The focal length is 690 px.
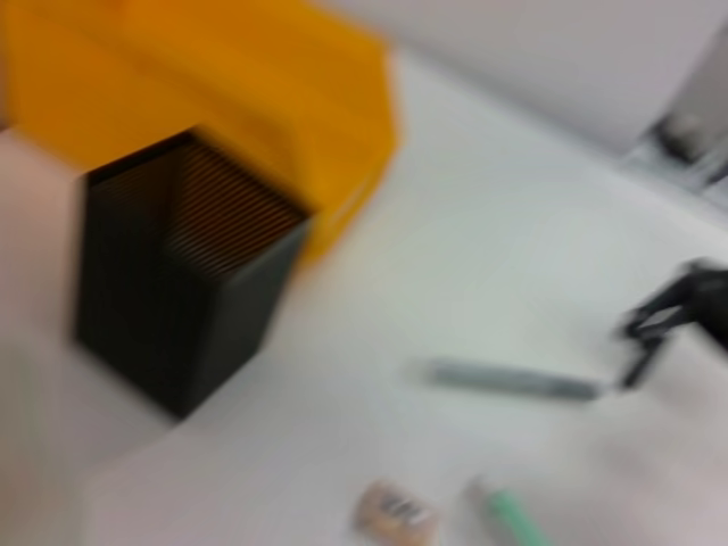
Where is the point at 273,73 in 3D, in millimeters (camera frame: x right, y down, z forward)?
(-57, -138, 475)

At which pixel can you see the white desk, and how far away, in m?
(478, 261), 0.517 m

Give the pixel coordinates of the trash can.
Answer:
(188, 296)

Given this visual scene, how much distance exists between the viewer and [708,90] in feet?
7.038

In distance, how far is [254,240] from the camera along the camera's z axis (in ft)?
1.111

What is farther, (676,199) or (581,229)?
(676,199)

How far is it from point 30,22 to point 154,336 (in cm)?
19.7

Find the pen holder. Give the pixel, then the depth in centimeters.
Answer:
(183, 273), 26.9 centimeters

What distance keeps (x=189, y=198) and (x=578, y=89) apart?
20.25 inches

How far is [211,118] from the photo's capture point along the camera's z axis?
0.361m

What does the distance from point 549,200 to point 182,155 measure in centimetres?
38.4

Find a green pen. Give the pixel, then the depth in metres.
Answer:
(506, 519), 0.364 metres

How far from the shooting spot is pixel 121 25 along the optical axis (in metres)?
0.348

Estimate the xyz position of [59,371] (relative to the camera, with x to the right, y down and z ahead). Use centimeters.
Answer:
(-14.2, 4.6, 33.4)

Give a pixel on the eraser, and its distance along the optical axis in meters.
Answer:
(396, 513), 0.330 meters

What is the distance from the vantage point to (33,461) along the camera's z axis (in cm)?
30.0

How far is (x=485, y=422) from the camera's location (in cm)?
40.7

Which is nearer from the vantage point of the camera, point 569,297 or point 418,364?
point 418,364

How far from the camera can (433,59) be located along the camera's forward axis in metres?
0.750

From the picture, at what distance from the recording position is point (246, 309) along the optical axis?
0.310m

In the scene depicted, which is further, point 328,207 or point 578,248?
point 578,248

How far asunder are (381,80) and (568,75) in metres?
0.344
